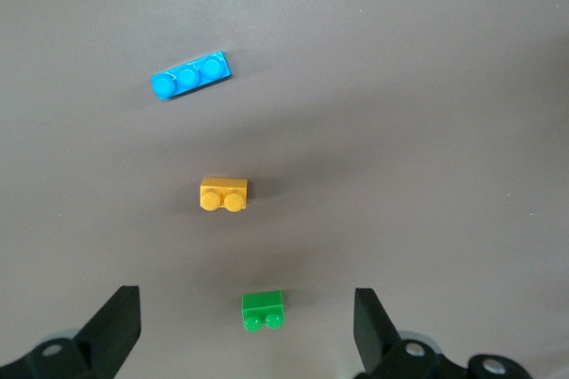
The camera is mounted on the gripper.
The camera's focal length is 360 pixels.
If the gripper slid straight sideways into the block at pixel (190,76), which side of the block at pixel (190,76), as the camera sees it, would not take the hit, left or right?
Options: right | left

left

Calling sorted(objects, key=lambda o: o.y) on pixel coordinates with y pointing down, which is last, the green brick at pixel (262,308) or the block at pixel (190,76)?
Options: the green brick | the block

the green brick

